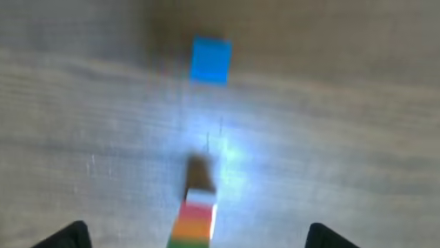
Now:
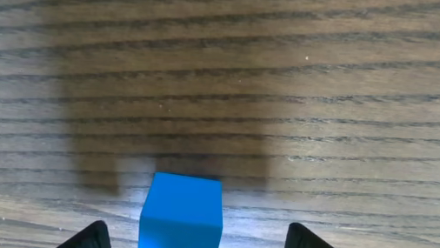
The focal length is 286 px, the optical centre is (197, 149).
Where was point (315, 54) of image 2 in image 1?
out of view
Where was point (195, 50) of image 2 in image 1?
out of view
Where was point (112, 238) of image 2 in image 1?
[170, 86]
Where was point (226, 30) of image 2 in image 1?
out of view
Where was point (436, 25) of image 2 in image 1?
out of view
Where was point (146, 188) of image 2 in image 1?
[191, 51]
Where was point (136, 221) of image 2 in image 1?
[184, 74]
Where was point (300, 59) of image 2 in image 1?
out of view
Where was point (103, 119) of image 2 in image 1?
[172, 12]
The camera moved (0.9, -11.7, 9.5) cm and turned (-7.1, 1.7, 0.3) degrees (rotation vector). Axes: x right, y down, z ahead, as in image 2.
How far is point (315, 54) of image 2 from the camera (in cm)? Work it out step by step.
Match in image 1: out of view, so can't triangulate
Estimated depth ≈ 9.1 cm
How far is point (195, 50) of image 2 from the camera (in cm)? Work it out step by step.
Match in image 1: out of view, so can't triangulate
Estimated depth ≈ 9.2 cm
